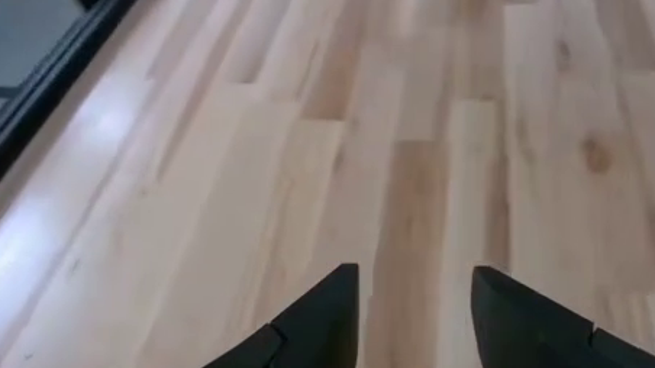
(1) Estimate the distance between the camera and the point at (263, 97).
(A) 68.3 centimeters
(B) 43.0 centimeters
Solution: (B) 43.0 centimeters
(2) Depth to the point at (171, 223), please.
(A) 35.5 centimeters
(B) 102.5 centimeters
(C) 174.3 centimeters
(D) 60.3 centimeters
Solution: (A) 35.5 centimeters
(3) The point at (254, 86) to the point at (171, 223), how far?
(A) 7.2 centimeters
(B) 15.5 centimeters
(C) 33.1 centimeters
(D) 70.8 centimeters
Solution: (B) 15.5 centimeters
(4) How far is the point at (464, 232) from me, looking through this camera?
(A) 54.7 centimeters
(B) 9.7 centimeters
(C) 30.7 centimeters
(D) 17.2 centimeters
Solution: (C) 30.7 centimeters
